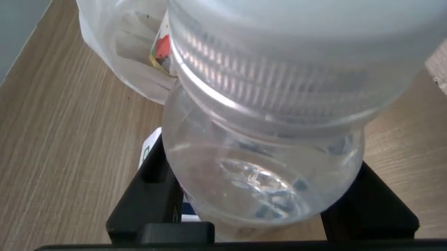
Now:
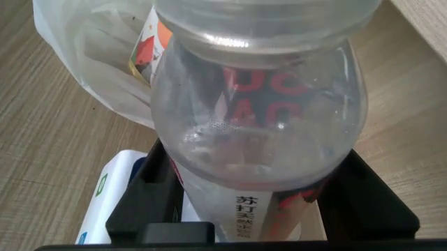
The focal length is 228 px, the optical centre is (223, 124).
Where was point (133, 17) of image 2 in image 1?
[147, 16]
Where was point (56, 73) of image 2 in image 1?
[96, 71]
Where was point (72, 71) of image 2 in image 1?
[114, 70]
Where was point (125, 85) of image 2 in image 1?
[151, 76]
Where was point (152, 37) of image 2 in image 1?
[168, 35]
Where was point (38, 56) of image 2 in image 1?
[80, 59]
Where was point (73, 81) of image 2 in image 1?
[111, 76]
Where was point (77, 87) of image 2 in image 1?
[114, 81]
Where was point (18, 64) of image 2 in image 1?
[68, 67]
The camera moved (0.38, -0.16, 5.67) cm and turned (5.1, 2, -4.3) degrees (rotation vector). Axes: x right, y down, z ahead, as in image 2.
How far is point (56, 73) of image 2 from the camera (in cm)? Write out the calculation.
Match in image 1: (96, 71)
Lens distortion: small
With the camera's turn undone = (96, 71) rotated by (-5.1, -2, 4.3) degrees = (91, 82)
Parallax in x = 91 - 56 = 35 px
Pixels from centre = 91 - 223 = -132 px
Depth = (focal length · move right - pixels from centre · move ahead) / parallax = (228 · 0.38 - (-132) · 5.67) / 35 = (86.64 - (-748.44)) / 35 = 835.08 / 35 = 23.9 cm
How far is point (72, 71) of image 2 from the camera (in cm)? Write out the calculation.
Match in image 1: (114, 70)
Lens distortion: small
With the camera's turn undone = (114, 70) rotated by (-5.1, -2, 4.3) degrees = (110, 82)
Parallax in x = 110 - 72 = 38 px
Pixels from centre = 110 - 223 = -113 px
Depth = (focal length · move right - pixels from centre · move ahead) / parallax = (228 · 0.38 - (-113) · 5.67) / 38 = (86.64 - (-640.71)) / 38 = 727.35 / 38 = 19.1 cm
